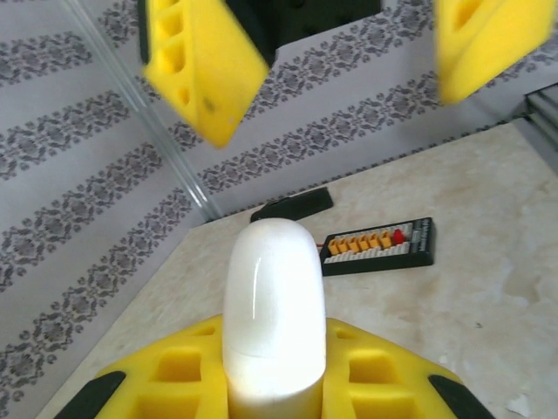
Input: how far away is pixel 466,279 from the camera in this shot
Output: 12.9 inches
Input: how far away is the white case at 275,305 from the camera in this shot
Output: 2.4 inches
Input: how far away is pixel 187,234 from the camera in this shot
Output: 33.7 inches
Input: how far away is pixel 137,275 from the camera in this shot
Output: 27.9 inches
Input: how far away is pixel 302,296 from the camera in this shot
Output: 2.5 inches
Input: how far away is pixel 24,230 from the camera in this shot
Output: 21.8 inches
